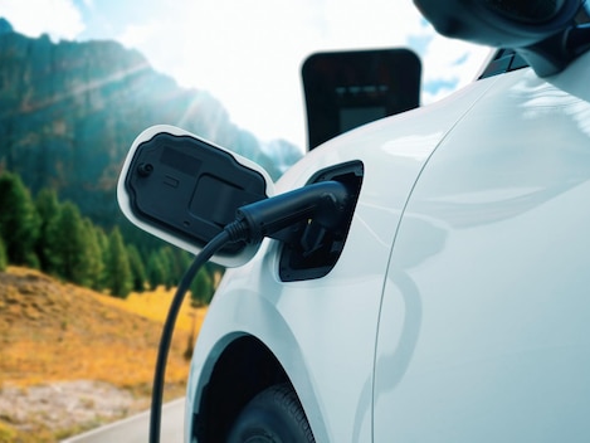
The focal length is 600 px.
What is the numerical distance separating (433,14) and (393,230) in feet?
1.36

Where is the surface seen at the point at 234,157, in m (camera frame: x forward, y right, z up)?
(1.62, -0.16, 0.17)

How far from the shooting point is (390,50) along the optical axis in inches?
170

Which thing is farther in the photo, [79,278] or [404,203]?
[79,278]

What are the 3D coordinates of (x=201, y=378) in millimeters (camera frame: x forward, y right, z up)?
(1689, -263, -443)

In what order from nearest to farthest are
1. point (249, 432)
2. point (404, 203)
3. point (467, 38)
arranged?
point (467, 38) → point (404, 203) → point (249, 432)

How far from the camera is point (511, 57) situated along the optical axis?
1181 mm

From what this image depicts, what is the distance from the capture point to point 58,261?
42554 mm

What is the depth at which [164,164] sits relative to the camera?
1565 millimetres

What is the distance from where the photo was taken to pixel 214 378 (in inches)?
66.5

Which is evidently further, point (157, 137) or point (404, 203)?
point (157, 137)

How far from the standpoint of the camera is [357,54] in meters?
4.28

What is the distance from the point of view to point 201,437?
5.51ft

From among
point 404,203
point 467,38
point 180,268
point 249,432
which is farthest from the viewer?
point 180,268

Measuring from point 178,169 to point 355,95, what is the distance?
2932 millimetres

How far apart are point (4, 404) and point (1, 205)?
30505 mm

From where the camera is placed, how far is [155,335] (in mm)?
30296

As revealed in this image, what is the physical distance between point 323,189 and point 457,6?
64 cm

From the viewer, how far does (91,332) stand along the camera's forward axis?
3010 centimetres

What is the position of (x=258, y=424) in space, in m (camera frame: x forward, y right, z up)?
(1.43, -0.09, -0.49)

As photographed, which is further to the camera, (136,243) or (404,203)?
(136,243)

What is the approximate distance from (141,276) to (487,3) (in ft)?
173

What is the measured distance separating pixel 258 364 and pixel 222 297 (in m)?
0.21
